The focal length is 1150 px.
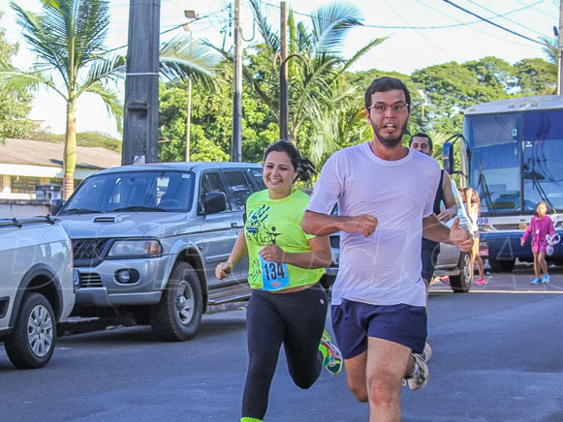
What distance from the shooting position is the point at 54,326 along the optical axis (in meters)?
10.7

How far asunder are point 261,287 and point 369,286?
3.74 ft

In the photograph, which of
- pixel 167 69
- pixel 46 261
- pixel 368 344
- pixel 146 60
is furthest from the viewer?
pixel 167 69

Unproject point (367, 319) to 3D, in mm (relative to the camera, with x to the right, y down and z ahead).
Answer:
(383, 485, 5129)

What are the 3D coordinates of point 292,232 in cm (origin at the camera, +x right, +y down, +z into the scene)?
(6, 12, 623)

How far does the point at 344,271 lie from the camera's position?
207 inches

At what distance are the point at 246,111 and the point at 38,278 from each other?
36965 millimetres

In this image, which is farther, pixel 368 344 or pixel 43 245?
pixel 43 245

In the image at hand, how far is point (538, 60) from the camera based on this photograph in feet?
255

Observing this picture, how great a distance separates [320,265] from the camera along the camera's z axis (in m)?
5.96

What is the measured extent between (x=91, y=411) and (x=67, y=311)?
3.33 metres

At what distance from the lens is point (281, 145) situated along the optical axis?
644 cm

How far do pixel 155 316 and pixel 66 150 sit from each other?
1341 centimetres

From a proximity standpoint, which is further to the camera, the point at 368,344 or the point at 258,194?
the point at 258,194

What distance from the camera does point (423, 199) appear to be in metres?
5.16

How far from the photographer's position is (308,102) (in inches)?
1270

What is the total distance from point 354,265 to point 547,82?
73071 mm

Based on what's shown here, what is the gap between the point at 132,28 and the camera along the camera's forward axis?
53.2ft

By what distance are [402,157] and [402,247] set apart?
409mm

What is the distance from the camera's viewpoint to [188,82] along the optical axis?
26317 mm

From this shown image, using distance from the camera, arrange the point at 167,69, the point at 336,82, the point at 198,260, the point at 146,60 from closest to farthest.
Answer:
the point at 198,260 < the point at 146,60 < the point at 167,69 < the point at 336,82

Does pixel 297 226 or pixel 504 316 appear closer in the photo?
pixel 297 226

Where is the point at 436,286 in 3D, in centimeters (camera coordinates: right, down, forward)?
(292, 142, 2177)
